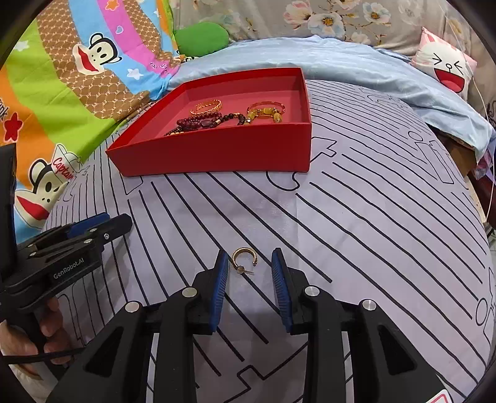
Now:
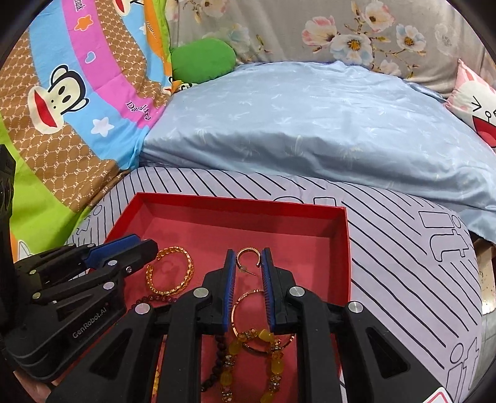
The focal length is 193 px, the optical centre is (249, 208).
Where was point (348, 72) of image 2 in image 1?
[323, 42]
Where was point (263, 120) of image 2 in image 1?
[255, 60]
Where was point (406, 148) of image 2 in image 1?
[351, 67]
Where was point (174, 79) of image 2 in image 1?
[180, 53]
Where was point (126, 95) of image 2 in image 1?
[148, 58]
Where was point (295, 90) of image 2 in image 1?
[277, 50]
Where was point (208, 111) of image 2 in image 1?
[216, 63]
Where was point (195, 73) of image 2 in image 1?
[196, 48]
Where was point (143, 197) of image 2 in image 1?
[187, 84]
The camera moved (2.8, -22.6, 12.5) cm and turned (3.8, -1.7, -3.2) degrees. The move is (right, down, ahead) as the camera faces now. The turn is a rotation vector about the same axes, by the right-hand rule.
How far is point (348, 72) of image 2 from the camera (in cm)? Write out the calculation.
Same point in image 1: (323, 42)
Lens distortion: too large to triangulate
Depth by eye ≈ 60.3 cm
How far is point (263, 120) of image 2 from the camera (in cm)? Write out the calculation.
Same point in image 1: (255, 60)
Lens distortion: too large to triangulate
Depth by eye ≈ 32.6 cm
